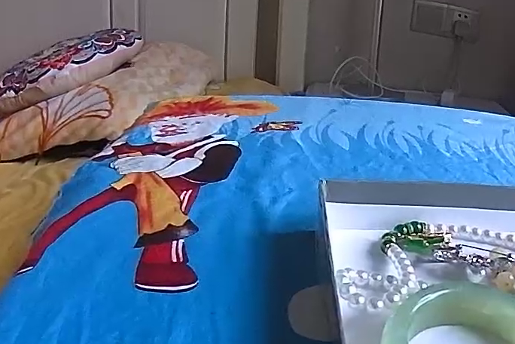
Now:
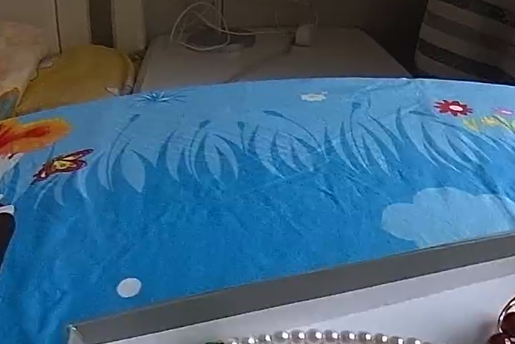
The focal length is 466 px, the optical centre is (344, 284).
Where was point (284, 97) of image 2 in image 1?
[450, 118]
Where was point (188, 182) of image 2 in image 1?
[384, 151]
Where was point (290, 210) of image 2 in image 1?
[463, 177]
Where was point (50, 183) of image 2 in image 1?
[268, 134]
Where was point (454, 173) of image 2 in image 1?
out of view
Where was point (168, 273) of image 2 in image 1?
hidden
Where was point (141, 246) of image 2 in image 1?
[353, 176]
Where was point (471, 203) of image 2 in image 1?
out of view
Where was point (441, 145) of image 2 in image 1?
out of view
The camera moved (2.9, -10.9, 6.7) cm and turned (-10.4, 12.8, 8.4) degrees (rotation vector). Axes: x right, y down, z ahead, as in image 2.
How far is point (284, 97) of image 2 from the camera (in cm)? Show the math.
In image 1: (450, 118)
Lens distortion: too large to triangulate
Depth ≈ 36.8 cm
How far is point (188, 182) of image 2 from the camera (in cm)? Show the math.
In image 1: (384, 151)
Lens distortion: too large to triangulate
Depth ≈ 27.4 cm
